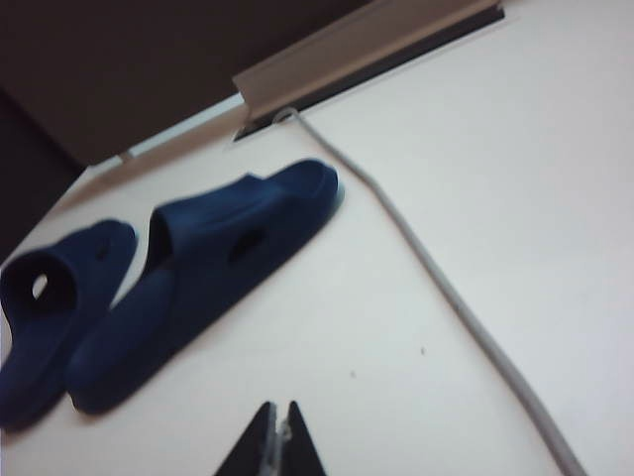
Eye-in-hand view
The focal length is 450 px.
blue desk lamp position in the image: no blue desk lamp in view
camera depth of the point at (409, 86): 0.470 meters
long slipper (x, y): (209, 288)
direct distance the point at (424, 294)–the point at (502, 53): 0.271 meters
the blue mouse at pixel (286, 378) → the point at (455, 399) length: no blue mouse in this image
